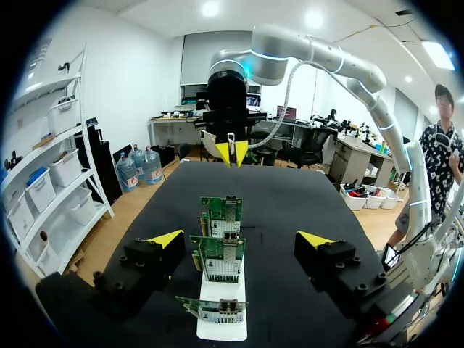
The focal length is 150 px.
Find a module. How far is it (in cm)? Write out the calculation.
Position in the image: (222, 217)
Edges: (201, 216), (241, 216)
Size in pixels = 241 - 201 = 40 px
Actual size ≈ 6.5 cm
Depth = focal length * actual size / size in pixels = 150 * 6.5 / 40 = 24.4 cm
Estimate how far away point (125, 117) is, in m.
1.70
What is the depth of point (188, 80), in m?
2.70
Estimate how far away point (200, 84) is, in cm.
273.0
